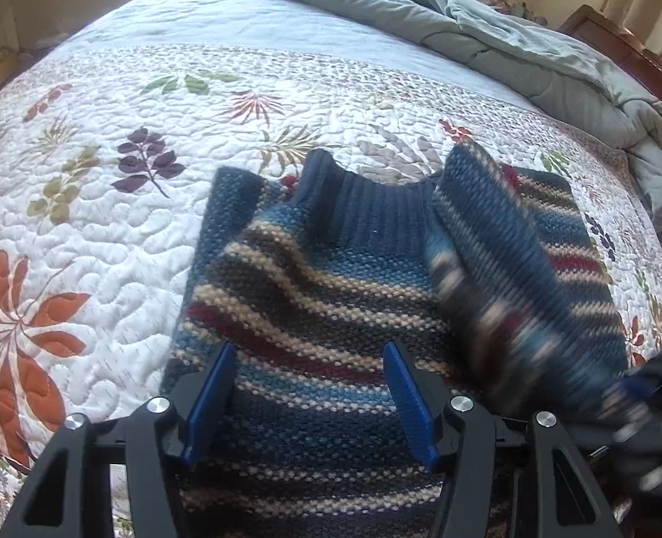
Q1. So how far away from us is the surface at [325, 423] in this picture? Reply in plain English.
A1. Around 12.4 cm.

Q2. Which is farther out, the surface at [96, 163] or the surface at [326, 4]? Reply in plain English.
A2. I'd go with the surface at [326, 4].

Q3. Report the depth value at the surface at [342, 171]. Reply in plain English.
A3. Roughly 23.1 cm.

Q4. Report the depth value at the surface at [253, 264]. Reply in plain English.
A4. About 14.7 cm.

